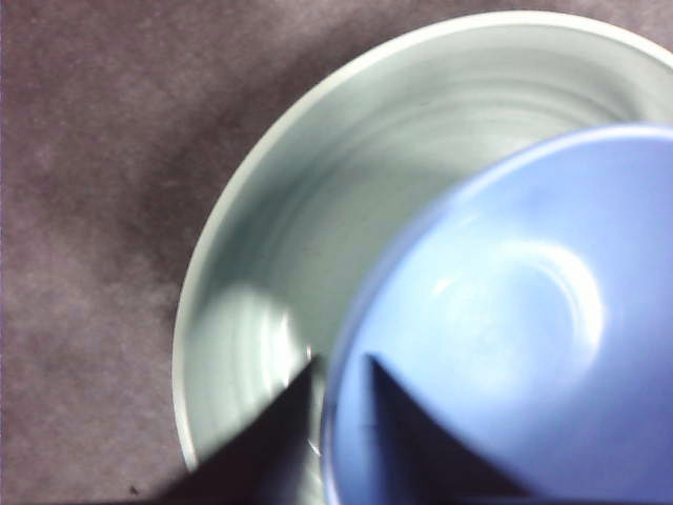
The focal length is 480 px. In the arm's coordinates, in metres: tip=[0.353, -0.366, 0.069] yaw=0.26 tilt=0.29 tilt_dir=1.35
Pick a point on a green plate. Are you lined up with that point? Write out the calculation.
Green plate: at (273, 274)
Where the gripper would land: (333, 332)
Error right in the image ≈ -0.019 m
Error up in the image ≈ 0.018 m
Image right, in the arm's axes = (cos(yaw), sin(yaw)) = (cos(0.26), sin(0.26)) = (0.966, 0.257)
Image up, in the arm's axes = (-sin(yaw), cos(yaw)) = (-0.257, 0.966)
Move = error right * image right + error up * image up = -0.019 * (0.966, 0.257) + 0.018 * (-0.257, 0.966) = (-0.023, 0.013) m
Goal = tip + move = (0.353, -0.366) + (-0.023, 0.013) = (0.330, -0.353) m
Distance to move = sqrt((-0.023)^2 + 0.013^2) = 0.026 m
Lined up (within 0.02 m)? 0.026 >= 0.02, so no
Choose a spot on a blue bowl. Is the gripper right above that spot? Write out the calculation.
Blue bowl: at (506, 326)
Where the gripper would land: (333, 332)
Error right in the image ≈ 0.067 m
Error up in the image ≈ -0.004 m
Image right, in the arm's axes = (cos(yaw), sin(yaw)) = (cos(0.26), sin(0.26)) = (0.966, 0.257)
Image up, in the arm's axes = (-sin(yaw), cos(yaw)) = (-0.257, 0.966)
Move = error right * image right + error up * image up = 0.067 * (0.966, 0.257) + (-0.004) * (-0.257, 0.966) = (0.066, 0.013) m
Goal = tip + move = (0.353, -0.366) + (0.066, 0.013) = (0.419, -0.353) m
Distance to move = sqrt(0.066^2 + 0.013^2) = 0.067 m
Lined up (within 0.02 m)? 0.067 >= 0.02, so no
